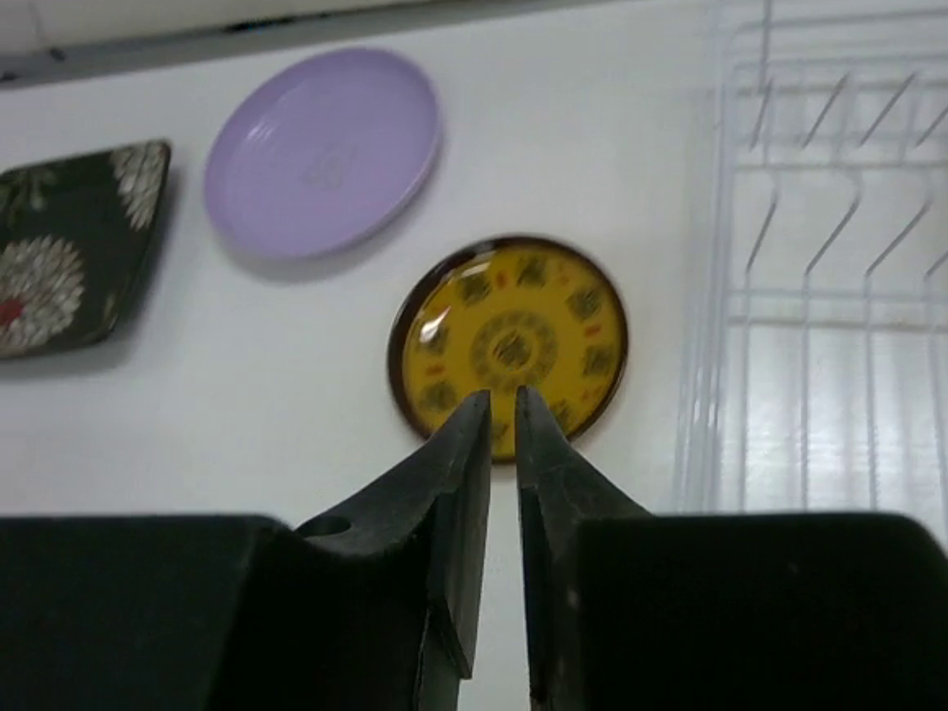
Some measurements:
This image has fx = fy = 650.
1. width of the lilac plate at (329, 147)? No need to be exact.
Approximately 19 centimetres.
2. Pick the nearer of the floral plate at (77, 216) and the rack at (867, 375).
The rack.
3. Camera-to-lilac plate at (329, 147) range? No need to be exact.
Approximately 51 centimetres.
